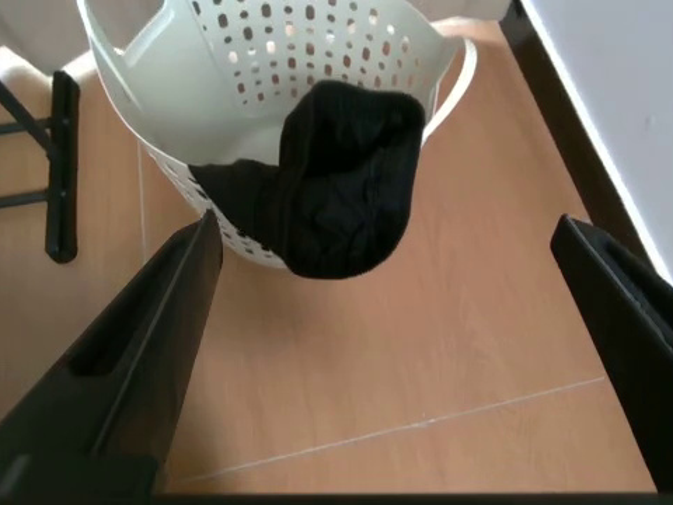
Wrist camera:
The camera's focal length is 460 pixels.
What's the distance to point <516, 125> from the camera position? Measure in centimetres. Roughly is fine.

98 cm

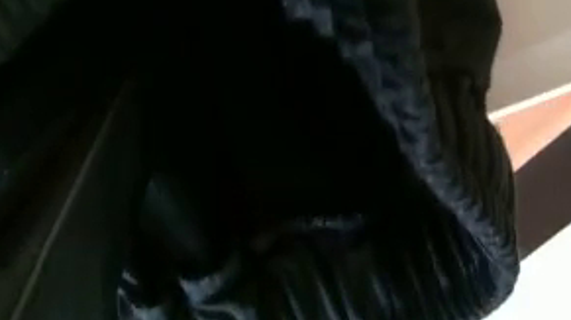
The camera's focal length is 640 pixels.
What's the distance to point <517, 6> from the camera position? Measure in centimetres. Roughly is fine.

21 cm

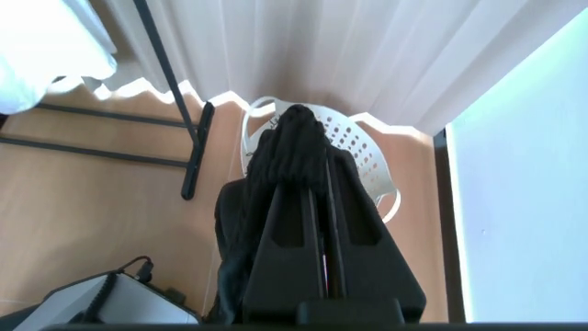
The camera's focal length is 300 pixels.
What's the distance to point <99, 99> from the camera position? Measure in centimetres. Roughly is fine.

120 cm

